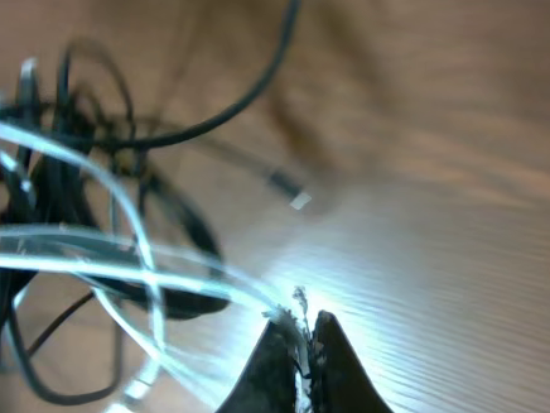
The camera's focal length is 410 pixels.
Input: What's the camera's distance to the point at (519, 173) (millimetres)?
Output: 241
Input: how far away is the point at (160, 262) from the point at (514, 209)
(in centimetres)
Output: 26.0
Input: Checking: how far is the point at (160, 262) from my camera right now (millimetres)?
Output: 336
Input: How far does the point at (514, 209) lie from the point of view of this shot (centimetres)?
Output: 24.3
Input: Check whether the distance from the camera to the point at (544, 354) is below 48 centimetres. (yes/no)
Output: yes
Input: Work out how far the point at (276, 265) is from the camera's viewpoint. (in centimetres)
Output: 30.1
